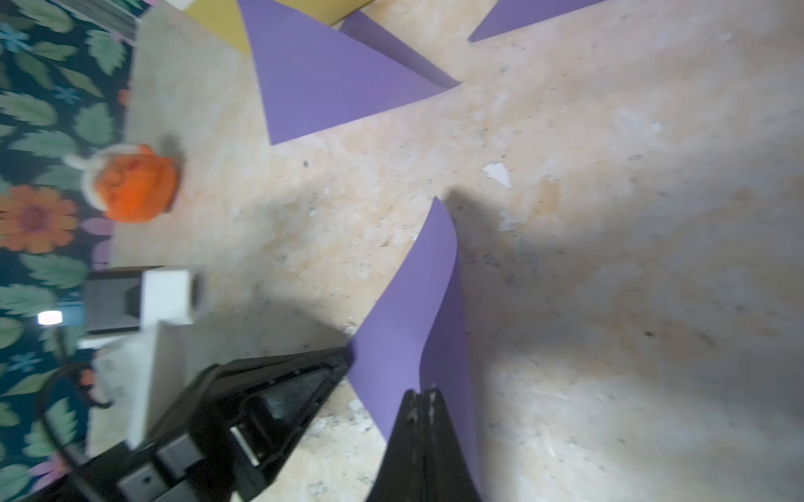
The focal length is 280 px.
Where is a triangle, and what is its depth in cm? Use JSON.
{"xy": [331, 79], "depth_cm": 20.0}
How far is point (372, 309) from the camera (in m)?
0.206
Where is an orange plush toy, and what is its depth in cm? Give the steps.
Position in the image: (130, 180)
Endpoints: (116, 144), (133, 222)
Size in the image = √((133 − 116)² + (222 − 144)²) = 80 px
True size ≈ 9.4 cm
Depth = focal length × true size ÷ size in the image = 280 × 9.4 ÷ 80 = 32.9 cm
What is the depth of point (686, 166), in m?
0.131
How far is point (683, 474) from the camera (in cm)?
12.2
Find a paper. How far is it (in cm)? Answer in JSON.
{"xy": [408, 347], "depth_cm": 17.7}
